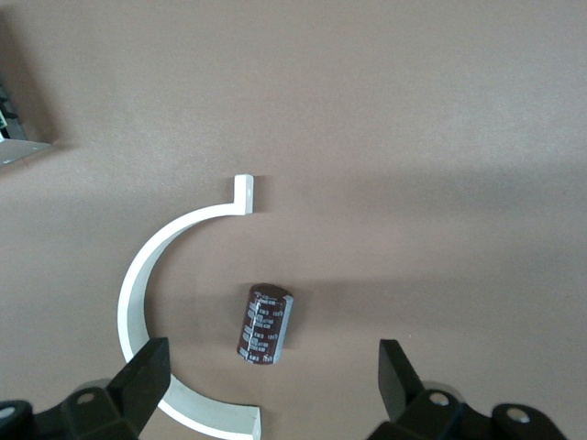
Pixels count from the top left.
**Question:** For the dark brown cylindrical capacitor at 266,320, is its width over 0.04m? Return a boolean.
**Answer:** false

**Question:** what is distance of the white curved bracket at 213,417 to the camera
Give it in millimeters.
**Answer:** Approximately 253mm.

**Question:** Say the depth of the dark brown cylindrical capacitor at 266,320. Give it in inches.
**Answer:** Around 8.9in.

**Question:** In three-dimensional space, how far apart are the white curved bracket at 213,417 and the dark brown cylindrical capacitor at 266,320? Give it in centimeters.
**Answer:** Roughly 9.1cm in a straight line.

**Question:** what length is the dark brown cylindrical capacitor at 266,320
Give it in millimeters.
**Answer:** Somewhere around 52mm.

